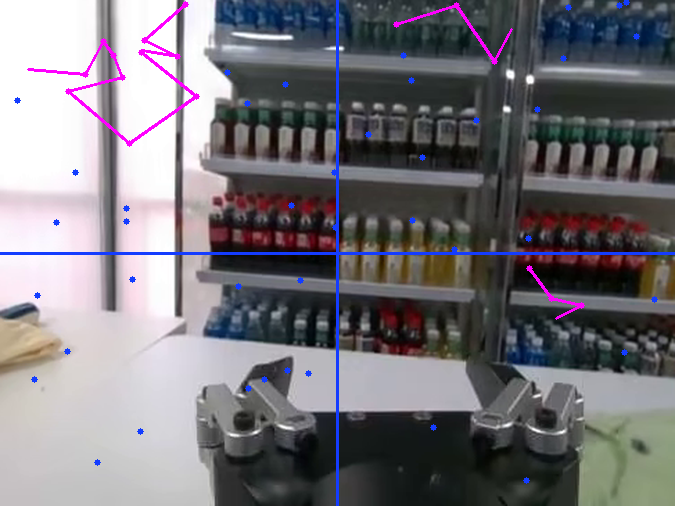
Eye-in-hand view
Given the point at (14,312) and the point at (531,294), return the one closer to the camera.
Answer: the point at (14,312)
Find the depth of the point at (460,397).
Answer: approximately 55 centimetres
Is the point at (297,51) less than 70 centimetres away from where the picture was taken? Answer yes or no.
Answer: no
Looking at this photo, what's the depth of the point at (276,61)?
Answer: approximately 141 centimetres
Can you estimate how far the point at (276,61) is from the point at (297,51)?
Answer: approximately 7 centimetres
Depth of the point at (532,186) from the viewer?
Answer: approximately 136 centimetres
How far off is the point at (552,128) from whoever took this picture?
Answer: approximately 139 centimetres
